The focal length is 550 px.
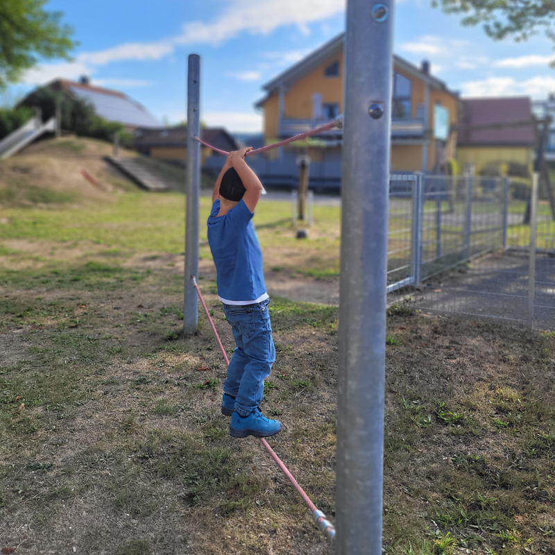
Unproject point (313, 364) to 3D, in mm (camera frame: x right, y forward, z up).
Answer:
(319, 4859, -763)

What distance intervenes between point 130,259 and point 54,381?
5.70 m

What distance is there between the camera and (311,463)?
335 centimetres

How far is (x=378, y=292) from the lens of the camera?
1.97 metres

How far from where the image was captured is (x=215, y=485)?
308 centimetres

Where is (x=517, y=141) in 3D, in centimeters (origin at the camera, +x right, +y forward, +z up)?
(1635, 3772, 927)

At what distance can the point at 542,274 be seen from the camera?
8180 mm

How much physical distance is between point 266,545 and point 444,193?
712 centimetres

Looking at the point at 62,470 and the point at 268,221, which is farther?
the point at 268,221

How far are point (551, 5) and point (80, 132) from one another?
28.5 metres

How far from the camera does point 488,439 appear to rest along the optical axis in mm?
3680

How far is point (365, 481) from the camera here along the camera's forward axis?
202 centimetres

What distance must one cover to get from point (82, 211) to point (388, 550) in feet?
55.2

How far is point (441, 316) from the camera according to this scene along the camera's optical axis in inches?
251

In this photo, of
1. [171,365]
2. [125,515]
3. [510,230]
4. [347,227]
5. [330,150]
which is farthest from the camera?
[330,150]

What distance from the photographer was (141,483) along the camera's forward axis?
3090 mm

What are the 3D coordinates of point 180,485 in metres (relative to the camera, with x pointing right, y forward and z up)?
(-0.54, 3.10, -1.16)

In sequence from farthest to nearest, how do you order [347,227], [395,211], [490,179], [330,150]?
[330,150], [490,179], [395,211], [347,227]

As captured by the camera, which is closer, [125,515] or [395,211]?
[125,515]

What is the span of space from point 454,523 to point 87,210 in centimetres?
1702

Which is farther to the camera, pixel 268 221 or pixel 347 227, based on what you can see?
pixel 268 221

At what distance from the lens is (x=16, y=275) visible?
8.13 metres

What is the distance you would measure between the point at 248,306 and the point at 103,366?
2021mm
